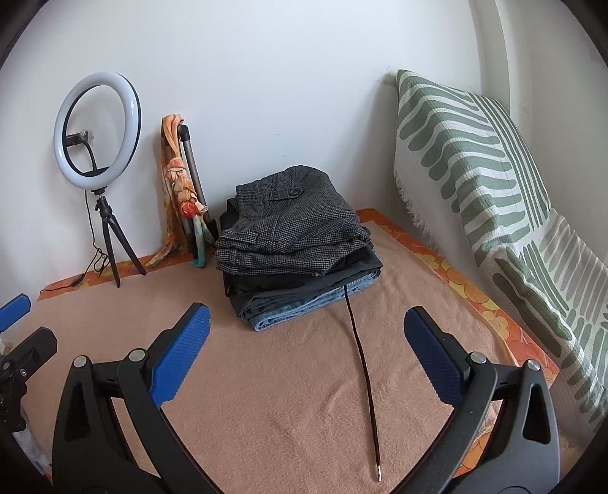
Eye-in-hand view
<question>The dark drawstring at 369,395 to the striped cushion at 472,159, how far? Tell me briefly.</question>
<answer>19.4 in</answer>
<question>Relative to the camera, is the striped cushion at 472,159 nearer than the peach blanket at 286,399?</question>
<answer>No.</answer>
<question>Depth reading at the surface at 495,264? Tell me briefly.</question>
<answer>13.9 in or so.</answer>
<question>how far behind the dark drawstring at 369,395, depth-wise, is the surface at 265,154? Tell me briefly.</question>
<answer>Around 11.6 in deeper.</answer>
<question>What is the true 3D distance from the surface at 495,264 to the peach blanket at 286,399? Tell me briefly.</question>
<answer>17.4 in</answer>
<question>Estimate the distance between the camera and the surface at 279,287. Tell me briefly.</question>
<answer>It's roughly 12.4 in from the lens.</answer>
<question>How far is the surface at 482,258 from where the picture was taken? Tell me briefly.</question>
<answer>Roughly 14.5 in.</answer>
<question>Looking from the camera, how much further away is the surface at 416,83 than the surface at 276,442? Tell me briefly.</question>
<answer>The surface at 416,83 is 10.0 in farther back.</answer>
